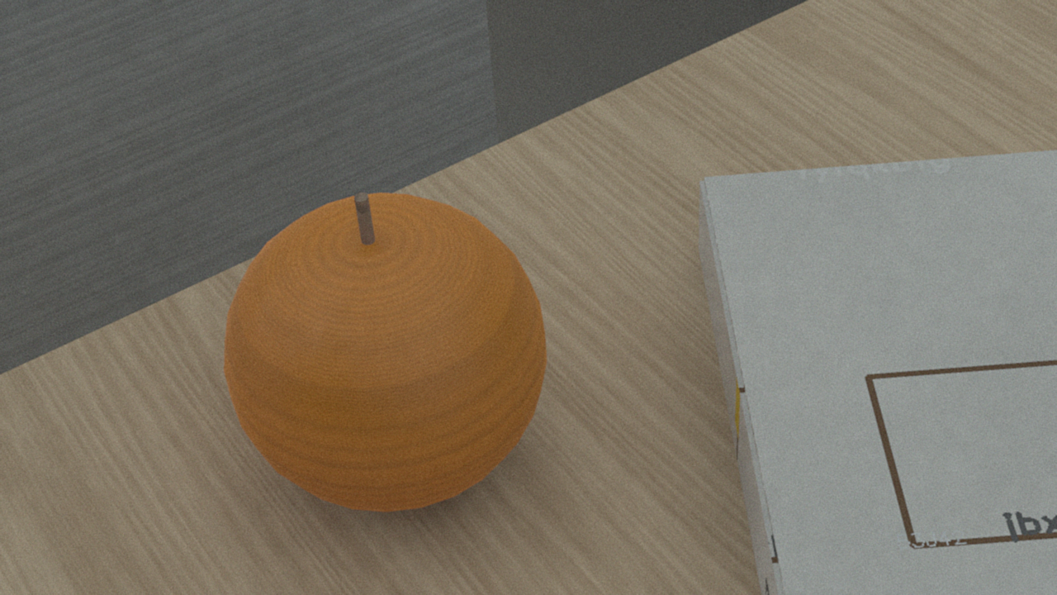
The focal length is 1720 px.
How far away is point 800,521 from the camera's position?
0.988ft

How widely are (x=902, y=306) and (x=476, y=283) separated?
0.089 metres

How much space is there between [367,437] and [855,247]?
0.113 m

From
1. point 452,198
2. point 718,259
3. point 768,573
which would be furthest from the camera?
point 452,198

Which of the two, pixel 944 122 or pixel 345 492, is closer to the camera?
pixel 345 492

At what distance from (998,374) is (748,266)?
5.5cm

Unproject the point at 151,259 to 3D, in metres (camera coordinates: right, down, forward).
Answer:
(-0.165, -0.016, 0.755)

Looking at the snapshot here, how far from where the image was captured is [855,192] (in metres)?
0.364

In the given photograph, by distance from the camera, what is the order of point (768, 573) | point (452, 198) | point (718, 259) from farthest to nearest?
1. point (452, 198)
2. point (718, 259)
3. point (768, 573)

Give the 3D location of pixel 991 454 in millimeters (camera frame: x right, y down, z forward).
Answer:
(83, 28, 310)

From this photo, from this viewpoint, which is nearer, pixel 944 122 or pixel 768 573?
pixel 768 573

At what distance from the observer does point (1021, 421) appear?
315mm

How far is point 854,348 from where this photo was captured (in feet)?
1.086

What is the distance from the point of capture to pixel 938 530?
298 mm

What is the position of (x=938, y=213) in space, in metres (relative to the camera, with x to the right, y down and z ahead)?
(0.085, -0.017, 0.358)

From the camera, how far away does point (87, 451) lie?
0.352m

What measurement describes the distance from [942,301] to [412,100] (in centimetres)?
48.0

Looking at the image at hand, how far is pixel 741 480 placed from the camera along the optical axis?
13.13 inches

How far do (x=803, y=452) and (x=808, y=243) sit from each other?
0.057 meters

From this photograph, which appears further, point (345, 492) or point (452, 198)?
point (452, 198)

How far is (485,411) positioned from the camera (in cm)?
30.7

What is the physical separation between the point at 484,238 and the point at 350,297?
0.031 meters

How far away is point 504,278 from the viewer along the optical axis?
313mm
